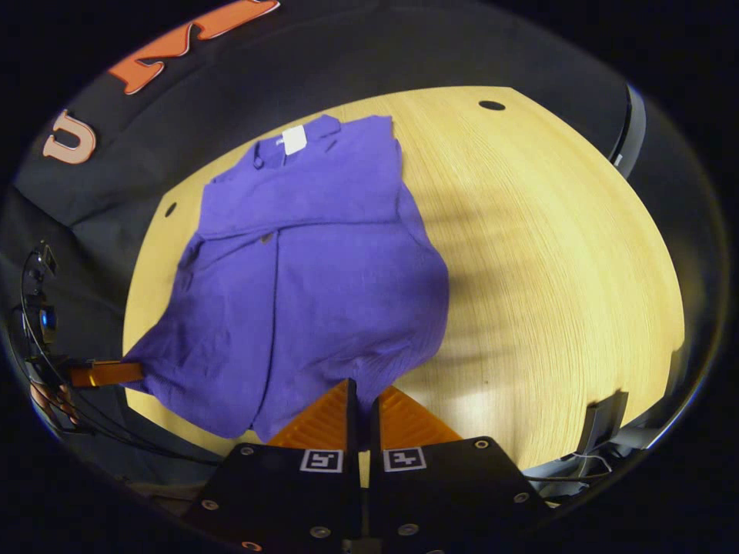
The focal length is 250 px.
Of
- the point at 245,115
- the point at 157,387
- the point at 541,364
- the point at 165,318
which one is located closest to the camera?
the point at 541,364

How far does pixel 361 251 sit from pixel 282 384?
17.8 centimetres

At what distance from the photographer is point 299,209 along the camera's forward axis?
0.29 meters

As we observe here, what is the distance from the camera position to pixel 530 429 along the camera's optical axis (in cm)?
15.2

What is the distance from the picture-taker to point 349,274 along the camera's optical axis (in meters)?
0.25

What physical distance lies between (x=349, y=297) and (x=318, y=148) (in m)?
0.31

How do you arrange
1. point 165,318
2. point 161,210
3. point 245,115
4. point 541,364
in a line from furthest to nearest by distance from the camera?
point 161,210, point 245,115, point 165,318, point 541,364

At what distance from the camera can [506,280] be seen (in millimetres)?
217

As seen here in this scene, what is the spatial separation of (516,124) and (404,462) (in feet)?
1.70

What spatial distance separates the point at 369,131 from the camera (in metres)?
0.34

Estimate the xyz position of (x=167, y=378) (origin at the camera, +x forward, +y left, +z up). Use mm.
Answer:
(223, 271, -155)

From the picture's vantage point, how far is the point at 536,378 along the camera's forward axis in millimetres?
173

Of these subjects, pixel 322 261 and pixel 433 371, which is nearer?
pixel 433 371

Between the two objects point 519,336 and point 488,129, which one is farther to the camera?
point 488,129

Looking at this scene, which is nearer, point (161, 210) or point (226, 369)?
point (226, 369)

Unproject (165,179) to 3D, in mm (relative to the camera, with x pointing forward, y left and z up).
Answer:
(493, 604, 343)

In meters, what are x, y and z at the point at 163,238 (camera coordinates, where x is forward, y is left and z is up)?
(0.451, 0.509, 0.114)

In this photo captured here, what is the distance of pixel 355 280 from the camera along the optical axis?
245mm

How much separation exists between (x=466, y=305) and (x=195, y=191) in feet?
2.17

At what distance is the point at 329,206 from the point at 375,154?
4.64 inches

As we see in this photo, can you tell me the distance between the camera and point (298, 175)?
320mm

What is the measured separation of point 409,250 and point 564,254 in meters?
0.18

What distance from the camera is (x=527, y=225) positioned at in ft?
0.76
